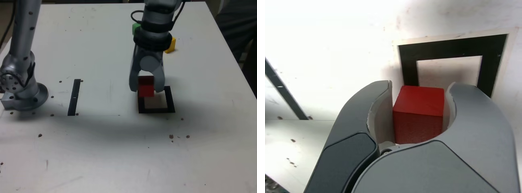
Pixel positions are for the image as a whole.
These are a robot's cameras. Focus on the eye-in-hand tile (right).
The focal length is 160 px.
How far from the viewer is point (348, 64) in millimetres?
180

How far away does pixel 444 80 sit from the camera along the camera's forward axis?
172 millimetres

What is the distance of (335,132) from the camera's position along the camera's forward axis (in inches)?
3.00

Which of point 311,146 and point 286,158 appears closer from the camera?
point 311,146

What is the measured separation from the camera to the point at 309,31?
164mm

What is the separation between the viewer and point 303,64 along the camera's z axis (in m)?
0.192

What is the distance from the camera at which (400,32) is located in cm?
14.9

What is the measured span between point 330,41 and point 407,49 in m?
0.083

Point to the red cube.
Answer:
[418, 114]

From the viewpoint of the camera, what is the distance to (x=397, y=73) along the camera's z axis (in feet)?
0.582

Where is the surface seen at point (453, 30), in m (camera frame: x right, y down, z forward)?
(0.055, -0.059, 0.139)

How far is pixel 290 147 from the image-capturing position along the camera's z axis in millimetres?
339

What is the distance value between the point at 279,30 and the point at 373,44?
4.16 inches

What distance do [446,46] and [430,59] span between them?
0.020 meters

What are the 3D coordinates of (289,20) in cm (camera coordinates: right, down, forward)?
(-10.5, -7.8, 16.0)

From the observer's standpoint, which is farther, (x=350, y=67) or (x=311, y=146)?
(x=311, y=146)

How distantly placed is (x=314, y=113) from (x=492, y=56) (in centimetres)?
24.9

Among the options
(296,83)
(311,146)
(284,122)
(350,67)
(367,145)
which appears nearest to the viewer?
(367,145)
